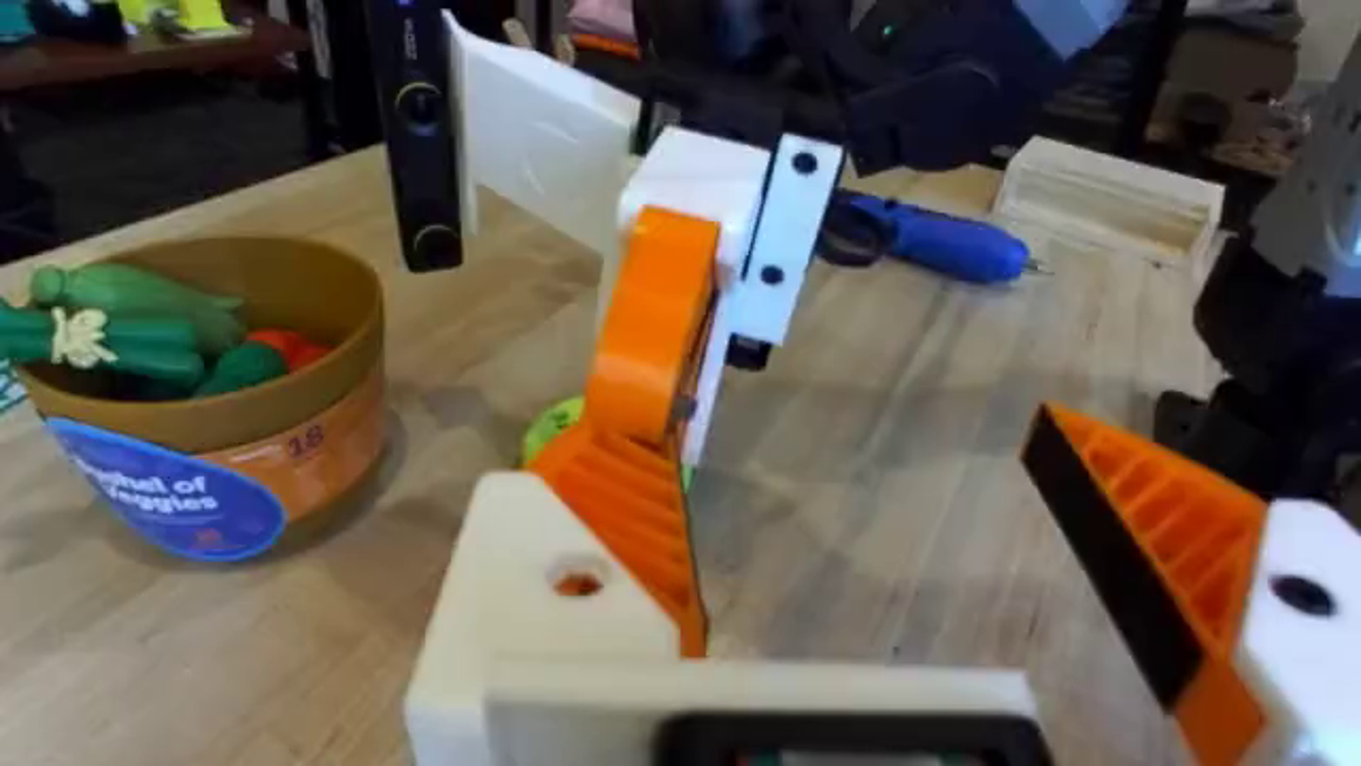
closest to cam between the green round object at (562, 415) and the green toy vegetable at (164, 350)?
green toy vegetable
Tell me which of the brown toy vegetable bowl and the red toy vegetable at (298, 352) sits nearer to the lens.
brown toy vegetable bowl
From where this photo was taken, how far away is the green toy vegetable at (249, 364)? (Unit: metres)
0.322
